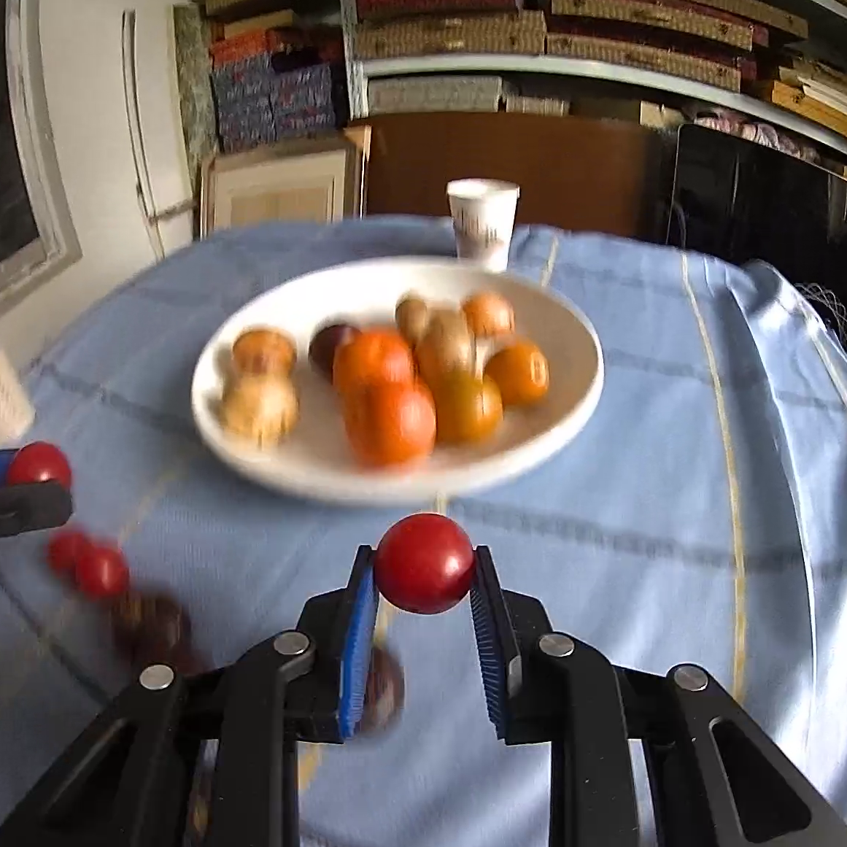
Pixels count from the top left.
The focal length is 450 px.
Looking at the image, the dark fruit at (x=327, y=338) is positioned relative to the tomato at (x=424, y=559) in this vertical direction: up.
the tomato at (x=424, y=559) is the destination; in depth from the camera, the dark fruit at (x=327, y=338) goes closer
Moving the dark fruit at (x=327, y=338) over to the white plate at (x=513, y=454) requires a horizontal shift in the frame to the right.
Pushing the tomato at (x=424, y=559) to the white plate at (x=513, y=454) moves it, in depth from the camera, farther
